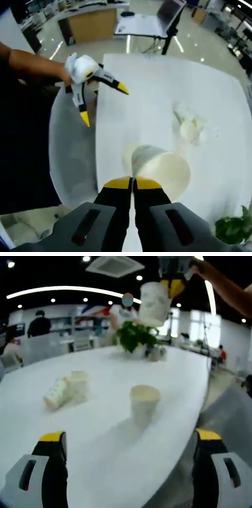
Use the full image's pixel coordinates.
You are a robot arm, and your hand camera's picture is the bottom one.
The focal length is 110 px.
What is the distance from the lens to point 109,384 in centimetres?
47.2

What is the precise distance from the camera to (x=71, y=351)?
2639 millimetres

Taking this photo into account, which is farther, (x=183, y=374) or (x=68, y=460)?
(x=183, y=374)

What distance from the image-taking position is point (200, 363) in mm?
949

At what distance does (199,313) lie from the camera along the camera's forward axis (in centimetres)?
371.0

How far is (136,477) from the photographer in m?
0.148

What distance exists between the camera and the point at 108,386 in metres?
0.453

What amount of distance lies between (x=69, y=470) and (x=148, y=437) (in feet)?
0.629

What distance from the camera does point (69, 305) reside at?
3791 mm

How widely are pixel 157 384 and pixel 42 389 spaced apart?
1.724 feet

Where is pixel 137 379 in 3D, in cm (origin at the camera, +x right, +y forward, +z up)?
(5.3, 52.0, 0.9)

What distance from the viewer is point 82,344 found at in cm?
272.2

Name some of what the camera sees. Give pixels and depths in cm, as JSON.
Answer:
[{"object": "big white table", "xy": [104, 429], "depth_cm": 25.6}, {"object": "green plant", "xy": [133, 336], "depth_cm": 73.5}]

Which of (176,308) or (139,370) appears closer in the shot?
(139,370)

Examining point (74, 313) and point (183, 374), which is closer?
point (183, 374)

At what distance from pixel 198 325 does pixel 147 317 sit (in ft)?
18.549

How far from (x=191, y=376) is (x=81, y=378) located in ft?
1.995

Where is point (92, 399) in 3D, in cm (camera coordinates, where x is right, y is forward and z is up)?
(-11.3, 36.7, -6.0)
